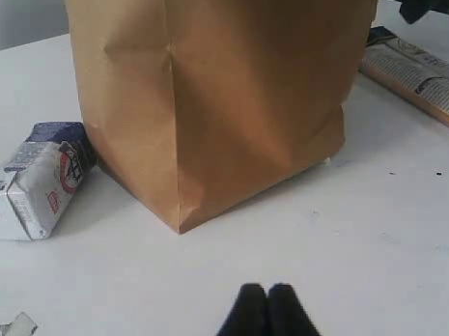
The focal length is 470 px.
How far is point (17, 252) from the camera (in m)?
0.353
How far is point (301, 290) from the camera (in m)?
0.324
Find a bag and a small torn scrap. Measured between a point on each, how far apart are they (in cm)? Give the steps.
Bag: at (224, 89), depth: about 31.7 cm
Small torn scrap: at (16, 327), depth: about 30.1 cm
Gap in the image plane: about 20.0 cm
Depth gap = 31.7 - 30.1 = 1.6 cm
Distance = sqrt(gap in the image plane^2 + depth gap^2) = sqrt(20.0^2 + 1.6^2) = 20.1 cm
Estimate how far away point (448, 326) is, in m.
0.301
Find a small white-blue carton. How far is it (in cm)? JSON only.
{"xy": [35, 180], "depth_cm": 34.5}
